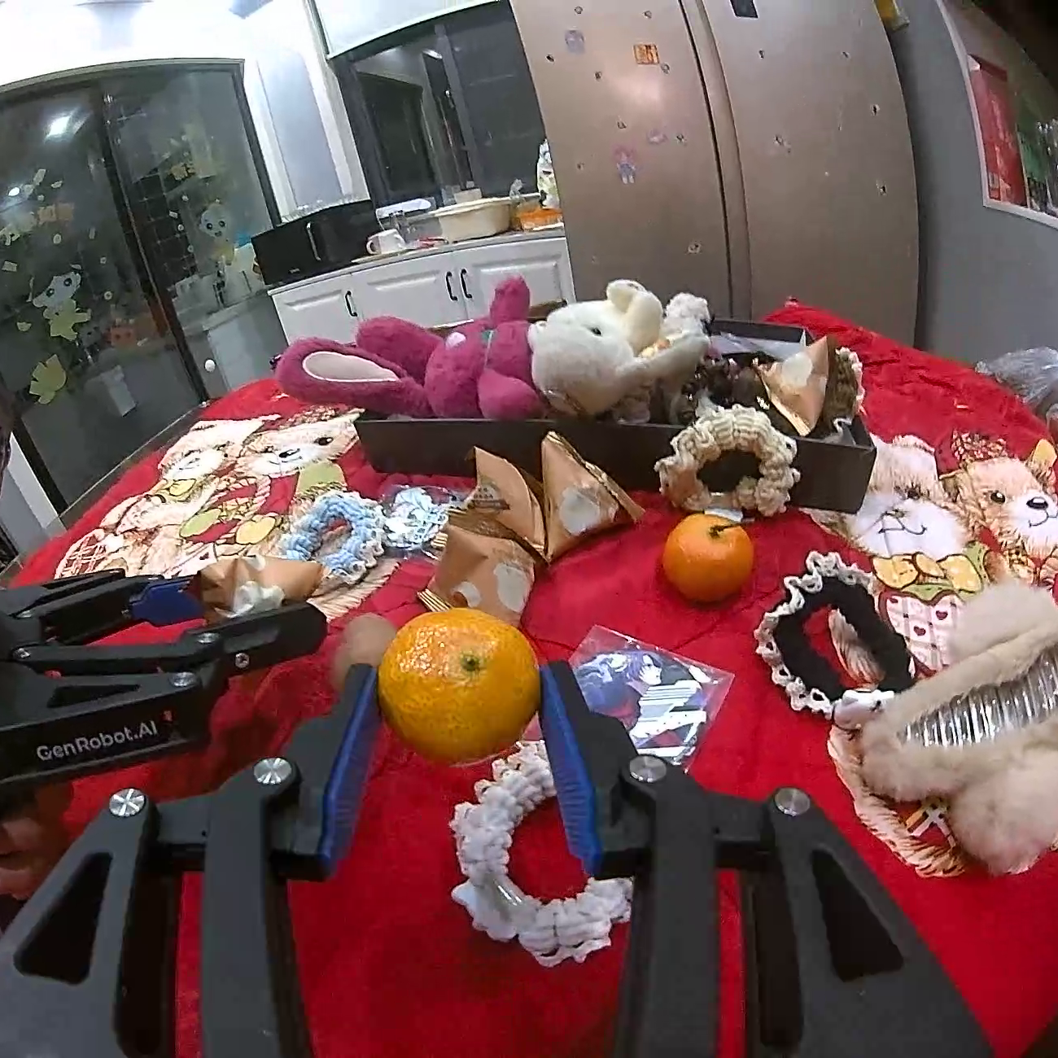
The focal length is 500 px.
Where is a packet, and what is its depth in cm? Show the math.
Position in the image: (584, 501)
Edge pixels: (547, 435), (594, 534)
Span in the image = √((594 - 547)² + (534 - 435)²) = 110 px
Real span ≈ 5.2 cm
Depth = focal length · real span / span in the image = 500 · 5.2 / 110 = 23.6 cm
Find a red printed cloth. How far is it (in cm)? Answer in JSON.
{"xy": [403, 956], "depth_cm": 11.0}
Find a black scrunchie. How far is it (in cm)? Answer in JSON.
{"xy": [841, 596], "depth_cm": 14.5}
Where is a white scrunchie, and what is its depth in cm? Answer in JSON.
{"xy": [557, 931], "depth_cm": 10.4}
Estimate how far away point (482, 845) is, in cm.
12.8
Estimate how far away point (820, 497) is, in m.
0.21
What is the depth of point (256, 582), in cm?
16.7
